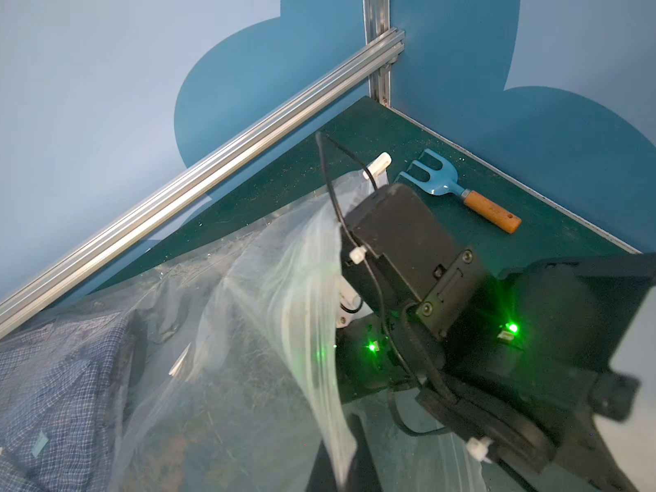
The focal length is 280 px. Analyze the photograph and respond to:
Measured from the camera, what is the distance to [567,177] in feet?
1.22

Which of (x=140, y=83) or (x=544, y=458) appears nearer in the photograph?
(x=544, y=458)

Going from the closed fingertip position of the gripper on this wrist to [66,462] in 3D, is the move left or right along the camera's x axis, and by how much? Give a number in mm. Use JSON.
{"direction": "left", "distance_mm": 294}

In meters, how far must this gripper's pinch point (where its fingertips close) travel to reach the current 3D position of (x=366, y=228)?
0.07

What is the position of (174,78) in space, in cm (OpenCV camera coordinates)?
(-19.7, -20.2, 37.0)

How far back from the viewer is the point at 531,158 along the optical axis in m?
0.40

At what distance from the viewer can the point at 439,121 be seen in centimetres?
48.8

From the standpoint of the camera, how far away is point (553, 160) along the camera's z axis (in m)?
0.37

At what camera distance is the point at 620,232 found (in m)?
0.35

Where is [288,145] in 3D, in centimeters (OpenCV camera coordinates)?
(-7.2, -17.7, 52.7)

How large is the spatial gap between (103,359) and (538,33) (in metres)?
0.64

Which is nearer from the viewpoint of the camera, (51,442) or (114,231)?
(51,442)

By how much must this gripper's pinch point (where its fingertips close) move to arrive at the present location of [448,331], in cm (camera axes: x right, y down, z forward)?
(5.0, -1.5, 2.9)

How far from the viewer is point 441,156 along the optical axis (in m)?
0.44

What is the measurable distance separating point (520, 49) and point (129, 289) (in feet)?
2.06

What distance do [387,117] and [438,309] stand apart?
48.0cm

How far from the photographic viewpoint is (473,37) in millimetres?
368

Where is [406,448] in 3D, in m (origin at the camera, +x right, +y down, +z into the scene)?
(0.086, 0.206, 0.291)

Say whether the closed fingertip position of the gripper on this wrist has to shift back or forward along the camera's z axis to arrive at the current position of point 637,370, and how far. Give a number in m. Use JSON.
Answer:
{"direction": "back", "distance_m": 0.019}

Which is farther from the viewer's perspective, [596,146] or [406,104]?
[406,104]

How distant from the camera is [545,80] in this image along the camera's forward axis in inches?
13.03

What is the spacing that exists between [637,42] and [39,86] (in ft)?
2.00

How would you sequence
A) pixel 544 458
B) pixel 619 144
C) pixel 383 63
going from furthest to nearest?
pixel 383 63 > pixel 619 144 > pixel 544 458

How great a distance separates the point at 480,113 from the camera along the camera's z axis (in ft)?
1.38

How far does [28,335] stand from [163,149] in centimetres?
29.7

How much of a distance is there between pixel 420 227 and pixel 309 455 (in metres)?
0.29

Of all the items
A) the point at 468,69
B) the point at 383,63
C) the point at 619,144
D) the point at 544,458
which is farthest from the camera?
the point at 383,63
